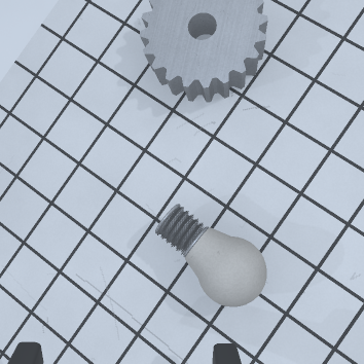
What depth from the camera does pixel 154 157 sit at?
19.0cm

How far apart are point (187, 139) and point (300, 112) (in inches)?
2.11

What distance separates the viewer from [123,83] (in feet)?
0.646

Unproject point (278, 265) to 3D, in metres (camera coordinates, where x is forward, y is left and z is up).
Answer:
(0.177, -0.043, -0.037)

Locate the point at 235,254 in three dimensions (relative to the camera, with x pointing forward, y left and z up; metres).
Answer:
(0.154, -0.020, -0.028)

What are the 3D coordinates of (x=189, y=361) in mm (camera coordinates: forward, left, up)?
(177, -3, -80)

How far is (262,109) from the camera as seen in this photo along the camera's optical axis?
0.611 feet

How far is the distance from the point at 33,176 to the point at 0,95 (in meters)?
0.048

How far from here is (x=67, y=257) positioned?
190mm

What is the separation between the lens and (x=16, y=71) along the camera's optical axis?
0.206 meters

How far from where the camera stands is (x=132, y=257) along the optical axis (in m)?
0.186

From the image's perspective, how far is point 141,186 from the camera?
0.189 m

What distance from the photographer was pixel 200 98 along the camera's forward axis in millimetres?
191

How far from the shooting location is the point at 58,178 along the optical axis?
195mm

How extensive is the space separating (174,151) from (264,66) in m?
0.059

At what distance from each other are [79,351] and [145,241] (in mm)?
59
